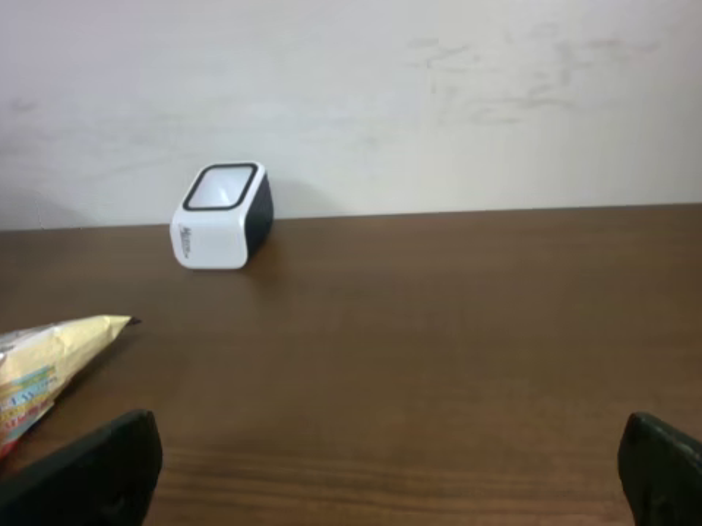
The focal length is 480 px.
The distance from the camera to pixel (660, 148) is 21.0 inches.
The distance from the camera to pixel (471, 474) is 10.9 inches.
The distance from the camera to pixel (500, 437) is 11.7 inches.
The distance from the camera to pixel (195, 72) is 23.2 inches.
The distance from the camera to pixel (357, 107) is 22.7 inches.
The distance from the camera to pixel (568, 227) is 21.4 inches.
